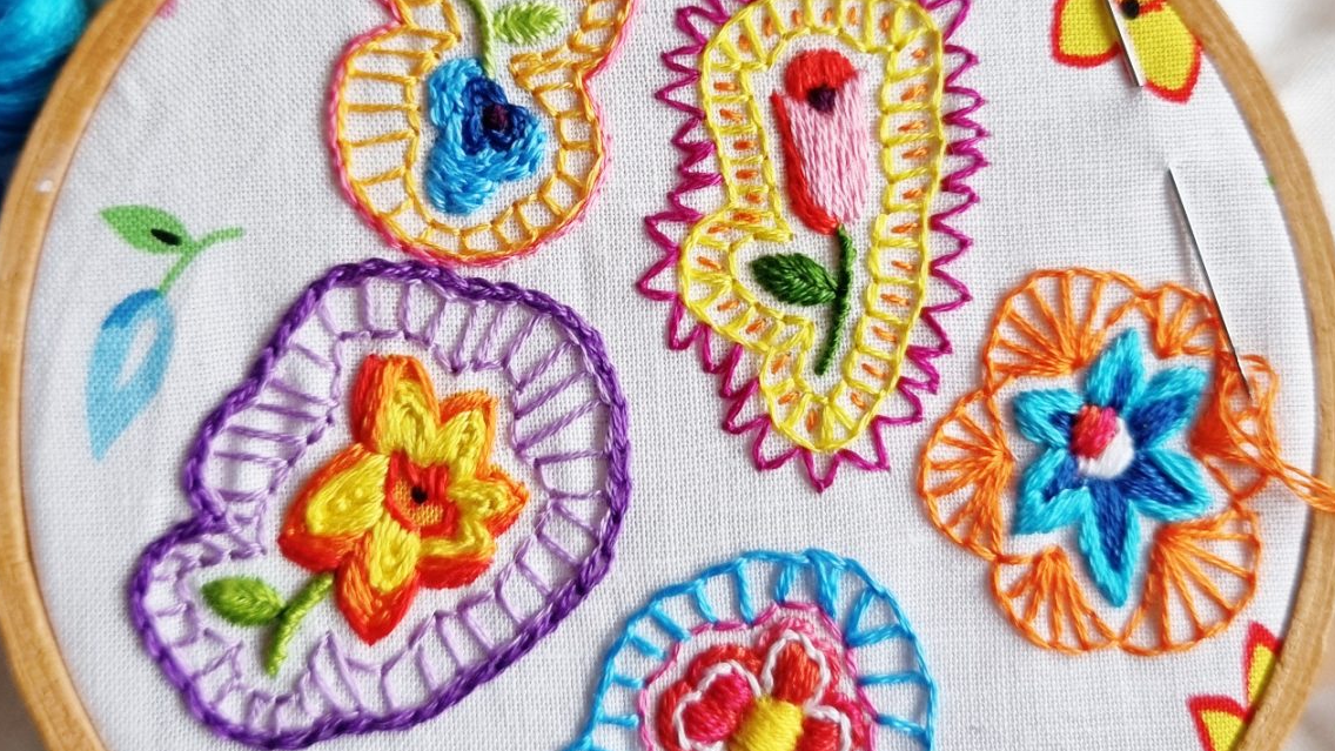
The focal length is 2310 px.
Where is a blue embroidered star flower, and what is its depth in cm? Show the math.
Pixel: (1113, 457)
Opposite edges: (1092, 579), (1136, 332)
Apparent span = √((1136 - 1092)² + (579 - 332)²) = 251 px
True span ≈ 2.3 cm
Depth = focal length × true span / apparent span = 2310 × 2.3 / 251 = 21.2 cm
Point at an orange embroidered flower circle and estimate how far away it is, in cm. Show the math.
Pixel: (1179, 543)
Opposite edges: (1060, 273), (1145, 652)
Apparent span = √((1145 - 1060)² + (652 - 273)²) = 388 px
True span ≈ 3.6 cm
Depth = focal length × true span / apparent span = 2310 × 3.6 / 388 = 21.4 cm
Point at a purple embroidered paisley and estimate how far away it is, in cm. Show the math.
Pixel: (387, 507)
Opposite edges: (190, 706), (576, 316)
Apparent span = √((576 - 190)² + (706 - 316)²) = 549 px
True span ≈ 5.0 cm
Depth = focal length × true span / apparent span = 2310 × 5.0 / 549 = 21.0 cm
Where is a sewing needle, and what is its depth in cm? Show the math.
Pixel: (1209, 287)
Opposite edges: (1168, 168), (1253, 407)
Apparent span = √((1253 - 1168)² + (407 - 168)²) = 254 px
True span ≈ 2.4 cm
Depth = focal length × true span / apparent span = 2310 × 2.4 / 254 = 21.8 cm
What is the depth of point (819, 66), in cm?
21.7
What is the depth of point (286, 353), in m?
0.212
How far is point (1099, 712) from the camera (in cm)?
21.4
